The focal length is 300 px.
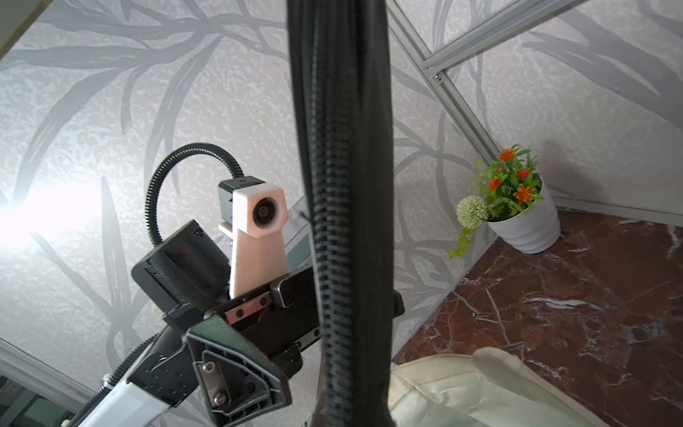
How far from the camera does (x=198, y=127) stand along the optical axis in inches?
24.83

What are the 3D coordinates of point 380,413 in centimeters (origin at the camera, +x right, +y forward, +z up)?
(0.9, 6.4, -4.1)

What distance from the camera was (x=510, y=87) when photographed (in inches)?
22.32

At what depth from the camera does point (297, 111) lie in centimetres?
6.4

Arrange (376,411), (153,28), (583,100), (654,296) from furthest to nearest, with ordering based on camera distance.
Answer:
(153,28) → (583,100) → (654,296) → (376,411)

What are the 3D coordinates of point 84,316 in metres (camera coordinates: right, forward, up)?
(-0.545, 0.645, -0.205)

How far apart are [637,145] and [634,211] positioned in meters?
0.13

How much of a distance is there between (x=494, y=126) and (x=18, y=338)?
1.09m

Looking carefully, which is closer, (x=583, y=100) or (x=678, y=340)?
(x=678, y=340)

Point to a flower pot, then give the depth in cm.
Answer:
[521,219], 55.7 cm

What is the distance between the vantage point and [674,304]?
1.280 ft

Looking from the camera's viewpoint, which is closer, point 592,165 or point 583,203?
point 592,165

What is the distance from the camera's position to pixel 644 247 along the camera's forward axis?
1.525 ft

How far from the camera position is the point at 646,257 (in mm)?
454

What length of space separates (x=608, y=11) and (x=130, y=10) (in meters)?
0.74

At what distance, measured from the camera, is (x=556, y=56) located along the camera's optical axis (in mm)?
457

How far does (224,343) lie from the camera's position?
0.17 metres

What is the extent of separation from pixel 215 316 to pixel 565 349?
518mm
